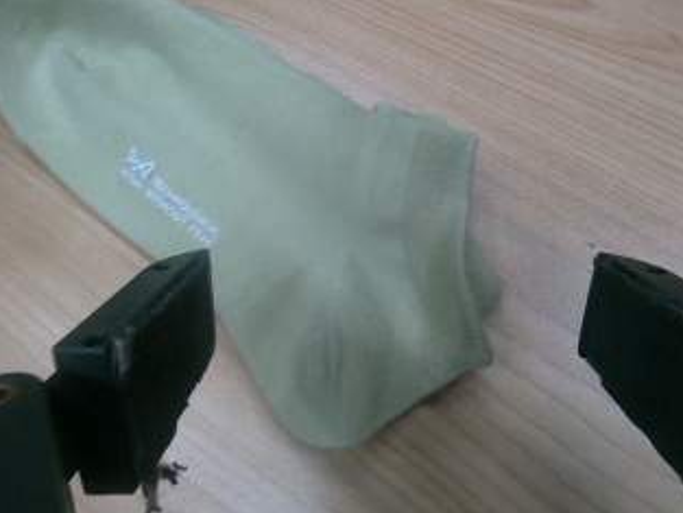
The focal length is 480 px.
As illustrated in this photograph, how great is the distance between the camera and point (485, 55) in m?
0.172

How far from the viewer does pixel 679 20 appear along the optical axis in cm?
16.9

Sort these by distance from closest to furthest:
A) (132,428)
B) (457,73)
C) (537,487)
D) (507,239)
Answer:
(132,428)
(537,487)
(507,239)
(457,73)

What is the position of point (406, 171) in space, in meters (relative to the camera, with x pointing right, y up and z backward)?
(0.020, 0.026, -0.145)

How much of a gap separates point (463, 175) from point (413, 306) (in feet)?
0.137

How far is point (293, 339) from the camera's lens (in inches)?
5.57

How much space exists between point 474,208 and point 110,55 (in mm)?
142

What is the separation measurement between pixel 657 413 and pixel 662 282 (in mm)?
22

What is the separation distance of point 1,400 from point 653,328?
0.314 feet

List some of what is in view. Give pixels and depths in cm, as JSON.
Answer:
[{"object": "sock", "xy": [271, 225], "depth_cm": 15.2}]

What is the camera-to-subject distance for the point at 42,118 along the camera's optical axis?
0.569 feet

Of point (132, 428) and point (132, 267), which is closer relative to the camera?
point (132, 428)

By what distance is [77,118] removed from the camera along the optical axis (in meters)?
0.171

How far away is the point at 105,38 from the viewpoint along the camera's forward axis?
0.572 feet

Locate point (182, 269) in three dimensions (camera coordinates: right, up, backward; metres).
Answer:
(-0.029, -0.002, -0.086)

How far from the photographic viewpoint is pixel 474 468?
0.131 metres

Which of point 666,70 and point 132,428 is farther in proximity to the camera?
point 666,70

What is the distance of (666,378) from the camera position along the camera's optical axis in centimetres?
7.3
